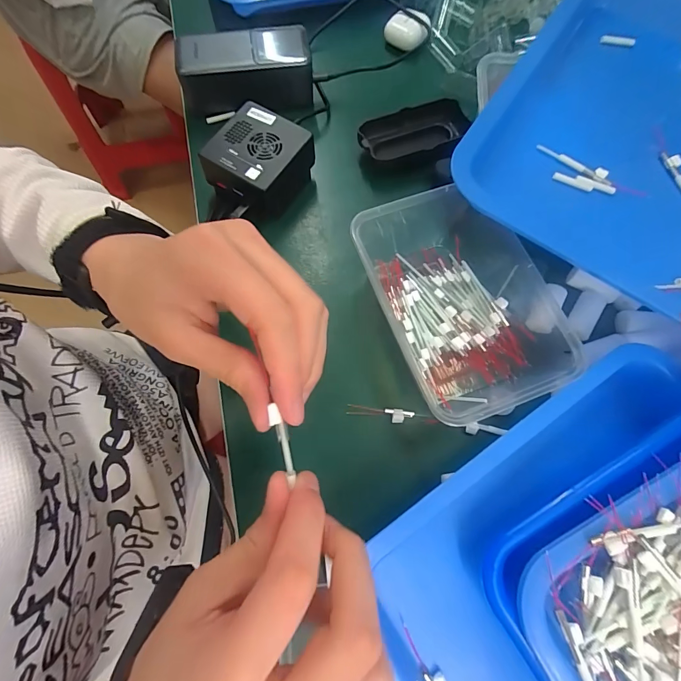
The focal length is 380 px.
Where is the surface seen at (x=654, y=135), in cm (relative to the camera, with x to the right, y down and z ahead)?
(26.6, -17.5, 31.8)

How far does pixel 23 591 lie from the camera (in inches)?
7.82

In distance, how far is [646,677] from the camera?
0.679 feet

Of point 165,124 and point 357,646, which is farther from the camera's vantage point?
point 165,124

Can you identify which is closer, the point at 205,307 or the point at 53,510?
the point at 205,307

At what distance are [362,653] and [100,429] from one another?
280 mm

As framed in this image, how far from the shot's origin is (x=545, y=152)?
0.992 ft

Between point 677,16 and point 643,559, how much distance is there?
1.588 feet

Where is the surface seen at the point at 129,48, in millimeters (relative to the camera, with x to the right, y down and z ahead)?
(-414, -572, 701)

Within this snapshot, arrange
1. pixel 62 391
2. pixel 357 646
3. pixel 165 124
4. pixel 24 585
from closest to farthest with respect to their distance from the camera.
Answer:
pixel 357 646 < pixel 24 585 < pixel 62 391 < pixel 165 124

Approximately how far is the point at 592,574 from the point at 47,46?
1.117m

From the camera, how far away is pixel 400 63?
15.77 inches

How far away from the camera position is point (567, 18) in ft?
1.023

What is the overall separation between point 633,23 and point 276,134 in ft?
1.195

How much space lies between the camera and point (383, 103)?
424 mm

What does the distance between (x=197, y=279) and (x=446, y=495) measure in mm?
196

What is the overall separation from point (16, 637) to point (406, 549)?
0.716 ft

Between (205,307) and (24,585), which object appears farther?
(24,585)

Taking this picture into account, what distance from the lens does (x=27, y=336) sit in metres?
0.259

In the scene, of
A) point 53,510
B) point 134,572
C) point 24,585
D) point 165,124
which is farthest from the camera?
point 165,124

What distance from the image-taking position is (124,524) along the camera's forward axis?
34.1 centimetres

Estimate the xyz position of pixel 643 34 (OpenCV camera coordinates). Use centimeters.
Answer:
(28.7, -29.0, 35.0)

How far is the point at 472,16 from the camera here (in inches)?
16.76
